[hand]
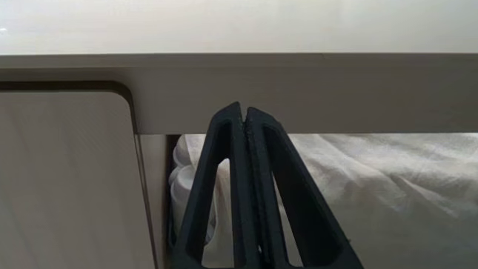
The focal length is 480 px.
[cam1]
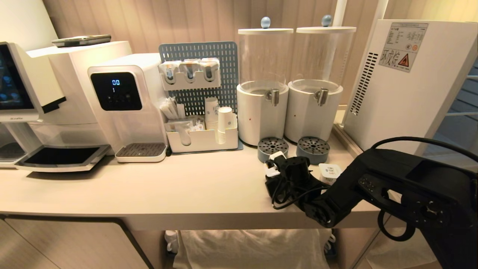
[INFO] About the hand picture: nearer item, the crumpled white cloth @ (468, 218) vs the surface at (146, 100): The surface at (146, 100)
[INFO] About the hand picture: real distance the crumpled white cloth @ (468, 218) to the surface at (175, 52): 22.7 inches
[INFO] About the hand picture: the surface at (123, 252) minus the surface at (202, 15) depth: 6.0 inches
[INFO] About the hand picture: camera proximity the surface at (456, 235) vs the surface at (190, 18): The surface at (190, 18)
